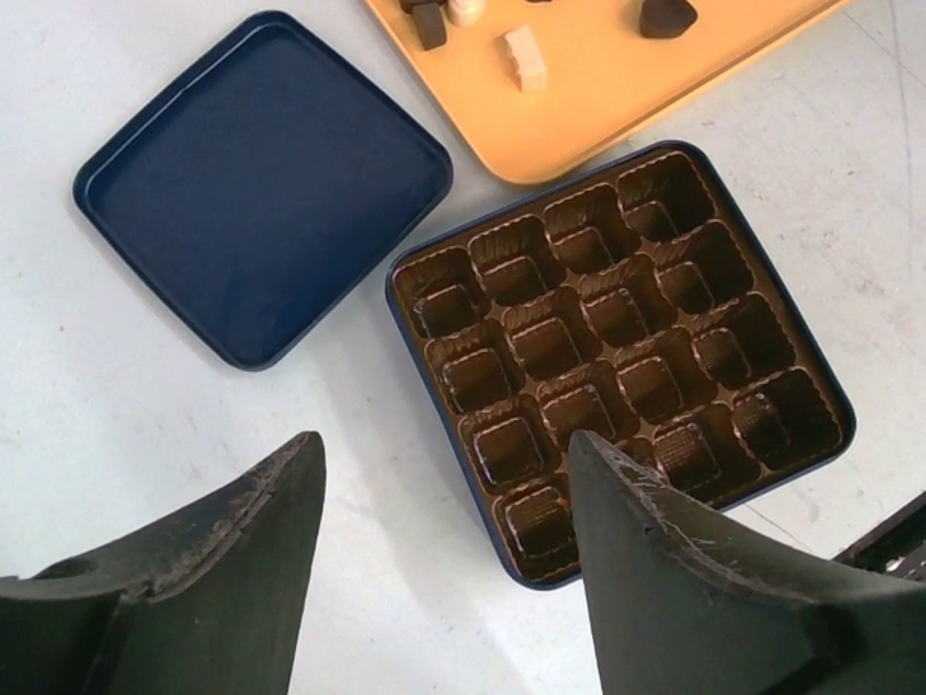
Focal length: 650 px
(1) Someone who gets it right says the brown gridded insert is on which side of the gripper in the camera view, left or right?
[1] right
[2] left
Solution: 1
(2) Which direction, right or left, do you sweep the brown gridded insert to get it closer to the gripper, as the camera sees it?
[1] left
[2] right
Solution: 1
